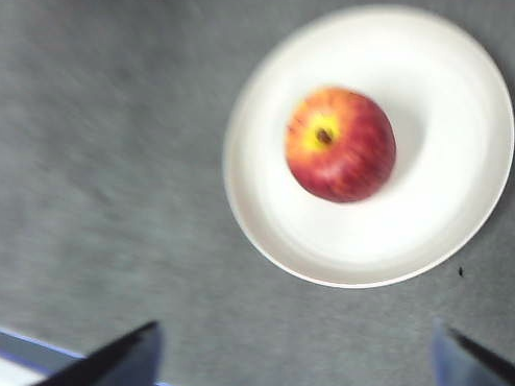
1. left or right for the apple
Right
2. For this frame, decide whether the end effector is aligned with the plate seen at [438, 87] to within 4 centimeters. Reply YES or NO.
NO
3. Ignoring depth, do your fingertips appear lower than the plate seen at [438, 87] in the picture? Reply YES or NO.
YES
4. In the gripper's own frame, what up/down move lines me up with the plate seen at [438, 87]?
Up 5.4 centimeters
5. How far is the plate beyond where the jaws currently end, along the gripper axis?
Roughly 25.4 centimeters
